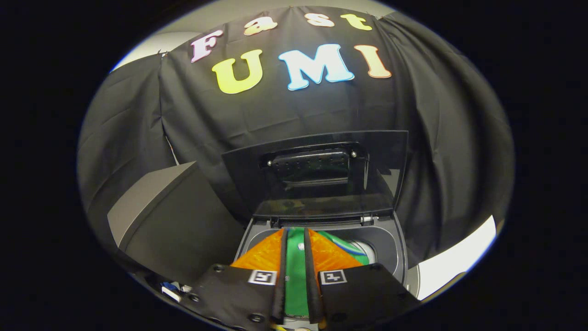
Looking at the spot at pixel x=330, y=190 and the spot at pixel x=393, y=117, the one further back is the spot at pixel x=393, y=117.
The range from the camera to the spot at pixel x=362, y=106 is 0.676m.
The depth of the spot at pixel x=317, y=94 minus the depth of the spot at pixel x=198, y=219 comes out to 0.409m.
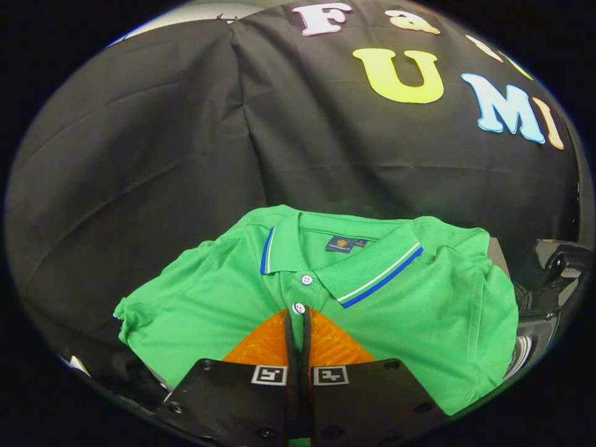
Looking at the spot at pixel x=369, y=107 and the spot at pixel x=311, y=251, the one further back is the spot at pixel x=369, y=107.
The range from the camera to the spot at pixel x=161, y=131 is 0.440m.
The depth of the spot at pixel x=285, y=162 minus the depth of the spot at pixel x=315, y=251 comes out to 0.498m.
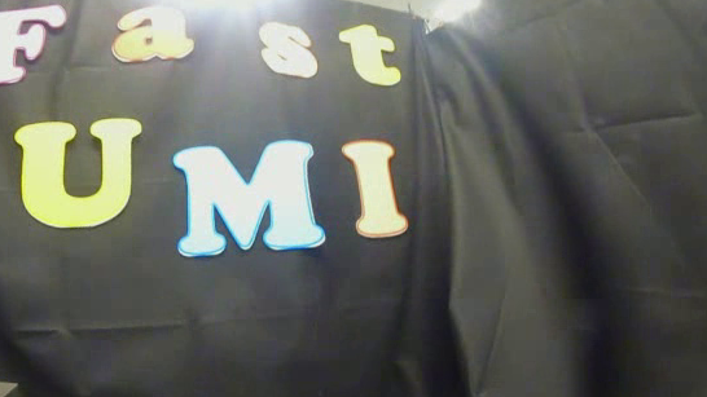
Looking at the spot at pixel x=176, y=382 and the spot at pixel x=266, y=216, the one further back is the spot at pixel x=266, y=216.
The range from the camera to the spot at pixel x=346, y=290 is 1.063m.
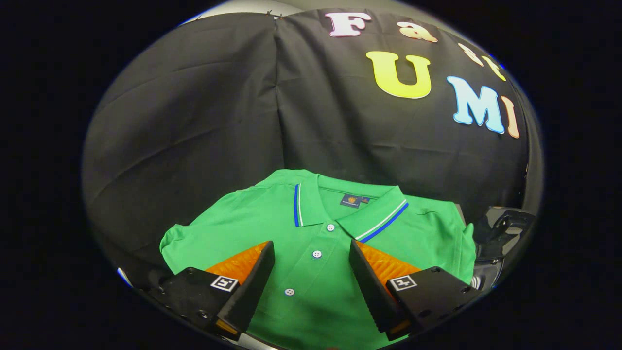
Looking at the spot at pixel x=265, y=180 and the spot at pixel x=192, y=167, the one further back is the spot at pixel x=192, y=167.
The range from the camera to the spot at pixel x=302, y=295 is 0.100m.
